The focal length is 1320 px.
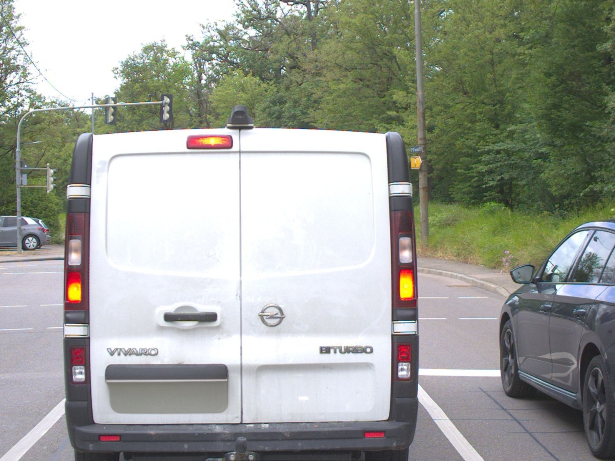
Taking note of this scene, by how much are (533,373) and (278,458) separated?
13.8 ft

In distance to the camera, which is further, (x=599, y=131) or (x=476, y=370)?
(x=599, y=131)

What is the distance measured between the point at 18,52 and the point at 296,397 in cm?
6391

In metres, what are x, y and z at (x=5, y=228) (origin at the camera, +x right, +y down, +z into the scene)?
(-13.21, -0.11, 57.44)

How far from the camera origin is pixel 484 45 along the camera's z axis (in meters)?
44.7

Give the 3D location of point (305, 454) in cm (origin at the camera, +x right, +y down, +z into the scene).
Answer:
(-1, 109, 646)

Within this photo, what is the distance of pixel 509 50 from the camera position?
1827 inches

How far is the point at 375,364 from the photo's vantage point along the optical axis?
21.6ft

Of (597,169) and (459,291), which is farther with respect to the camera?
(597,169)

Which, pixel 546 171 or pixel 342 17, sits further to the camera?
pixel 342 17

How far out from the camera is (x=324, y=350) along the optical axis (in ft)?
21.6

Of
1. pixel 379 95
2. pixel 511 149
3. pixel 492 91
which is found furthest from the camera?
pixel 379 95

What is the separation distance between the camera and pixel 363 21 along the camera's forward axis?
68.2 m

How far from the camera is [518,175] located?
4176cm

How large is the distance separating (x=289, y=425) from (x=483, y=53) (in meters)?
38.5

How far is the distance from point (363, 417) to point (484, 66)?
127 feet

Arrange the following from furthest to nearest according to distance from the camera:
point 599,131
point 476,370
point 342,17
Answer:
point 342,17, point 599,131, point 476,370

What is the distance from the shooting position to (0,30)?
69.0 m

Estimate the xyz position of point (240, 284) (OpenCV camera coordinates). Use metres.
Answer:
(-0.34, 0.27, 6.56)

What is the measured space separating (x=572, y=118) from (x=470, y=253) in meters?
4.86

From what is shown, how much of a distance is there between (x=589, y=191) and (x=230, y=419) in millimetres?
32631

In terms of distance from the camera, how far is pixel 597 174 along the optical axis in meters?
37.3

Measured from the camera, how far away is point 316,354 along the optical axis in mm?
6557
